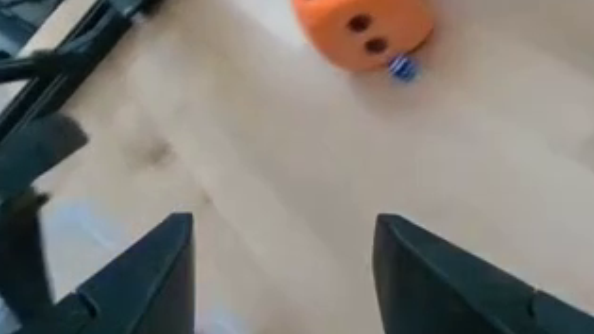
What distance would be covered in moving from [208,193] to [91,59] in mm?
292

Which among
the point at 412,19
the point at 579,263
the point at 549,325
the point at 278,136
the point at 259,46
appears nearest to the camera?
the point at 549,325

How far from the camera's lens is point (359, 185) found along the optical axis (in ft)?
1.450

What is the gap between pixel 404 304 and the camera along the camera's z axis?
0.095 meters

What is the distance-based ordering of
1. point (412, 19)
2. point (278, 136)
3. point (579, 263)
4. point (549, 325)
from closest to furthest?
point (549, 325) → point (579, 263) → point (412, 19) → point (278, 136)

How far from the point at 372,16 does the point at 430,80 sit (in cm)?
6.4

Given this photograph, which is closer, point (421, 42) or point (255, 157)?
point (421, 42)

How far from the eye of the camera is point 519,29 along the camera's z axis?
1.398 feet

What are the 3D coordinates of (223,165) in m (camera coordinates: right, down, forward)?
(-0.064, -0.002, 0.522)

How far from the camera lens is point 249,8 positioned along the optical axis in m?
0.596

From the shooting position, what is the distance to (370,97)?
1.540 ft

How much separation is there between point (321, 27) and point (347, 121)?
0.078m

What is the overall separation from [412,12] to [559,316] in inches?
15.09

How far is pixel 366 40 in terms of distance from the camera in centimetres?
44.3

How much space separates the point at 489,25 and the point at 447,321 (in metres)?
0.395

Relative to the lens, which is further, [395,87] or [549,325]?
[395,87]

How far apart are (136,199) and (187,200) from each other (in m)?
0.068

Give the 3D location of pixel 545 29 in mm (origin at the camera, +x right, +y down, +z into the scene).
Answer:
(162, -91, 416)

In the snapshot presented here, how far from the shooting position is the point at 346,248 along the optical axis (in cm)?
42.6

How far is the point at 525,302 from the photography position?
76mm

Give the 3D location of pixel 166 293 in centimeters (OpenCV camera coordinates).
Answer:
(-1.7, 1.6, 7.7)

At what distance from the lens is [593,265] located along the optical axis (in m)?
0.343
